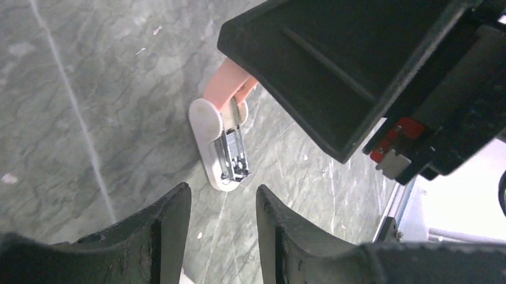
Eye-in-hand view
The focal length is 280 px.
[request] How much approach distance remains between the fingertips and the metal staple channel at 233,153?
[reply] 31 mm.
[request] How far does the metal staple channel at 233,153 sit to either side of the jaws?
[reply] Right by 6 mm.
